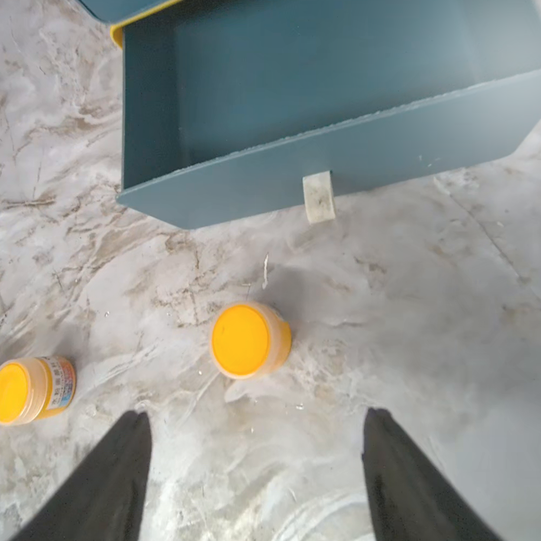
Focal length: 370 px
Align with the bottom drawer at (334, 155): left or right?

Right

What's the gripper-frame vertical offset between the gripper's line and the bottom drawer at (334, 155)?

4.0 cm up

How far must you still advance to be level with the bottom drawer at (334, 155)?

Around 9.3 cm

